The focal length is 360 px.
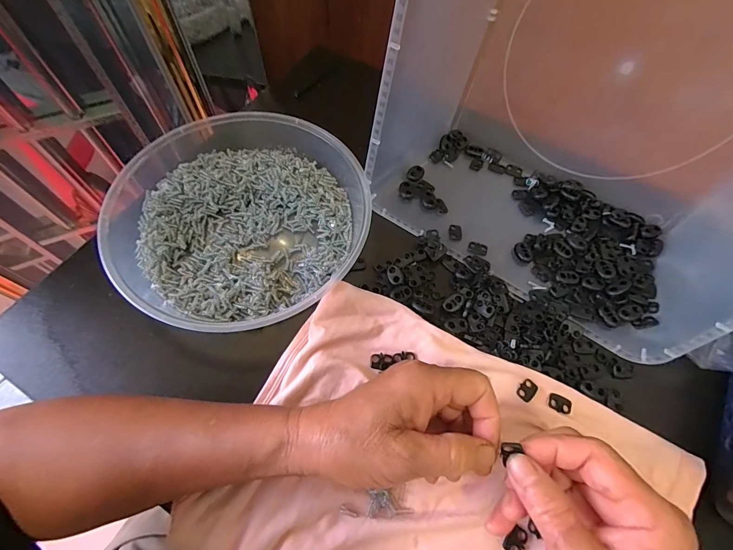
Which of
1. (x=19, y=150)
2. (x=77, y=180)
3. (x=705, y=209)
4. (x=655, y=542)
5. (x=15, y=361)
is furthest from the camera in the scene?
(x=77, y=180)

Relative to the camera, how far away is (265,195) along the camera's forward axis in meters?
0.357

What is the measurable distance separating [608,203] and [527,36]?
0.182 meters

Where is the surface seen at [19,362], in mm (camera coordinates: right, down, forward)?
(-274, 69, 282)

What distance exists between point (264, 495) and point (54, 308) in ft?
0.797

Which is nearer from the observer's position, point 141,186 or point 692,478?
point 692,478

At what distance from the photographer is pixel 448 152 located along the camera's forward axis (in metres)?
0.401

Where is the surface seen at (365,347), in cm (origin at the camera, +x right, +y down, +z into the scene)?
(-0.1, 5.9, 29.4)

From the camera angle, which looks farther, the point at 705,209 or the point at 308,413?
the point at 705,209

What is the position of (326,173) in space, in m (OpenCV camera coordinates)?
(-0.042, -0.106, 0.374)

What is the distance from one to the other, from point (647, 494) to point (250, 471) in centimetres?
20.5

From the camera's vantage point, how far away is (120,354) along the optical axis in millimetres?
294

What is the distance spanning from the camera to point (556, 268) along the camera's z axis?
33.2 cm

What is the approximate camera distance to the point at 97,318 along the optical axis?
30.7 cm

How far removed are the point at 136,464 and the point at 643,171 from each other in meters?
0.461

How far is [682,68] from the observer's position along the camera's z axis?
28.1cm

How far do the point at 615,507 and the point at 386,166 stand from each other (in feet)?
1.050

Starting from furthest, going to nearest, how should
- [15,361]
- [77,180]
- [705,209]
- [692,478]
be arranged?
1. [77,180]
2. [705,209]
3. [15,361]
4. [692,478]

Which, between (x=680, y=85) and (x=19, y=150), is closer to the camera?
(x=680, y=85)

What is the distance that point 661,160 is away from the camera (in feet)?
1.066

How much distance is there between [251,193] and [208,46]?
304mm

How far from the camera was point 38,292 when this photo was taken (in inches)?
12.25

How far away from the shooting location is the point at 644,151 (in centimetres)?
32.9
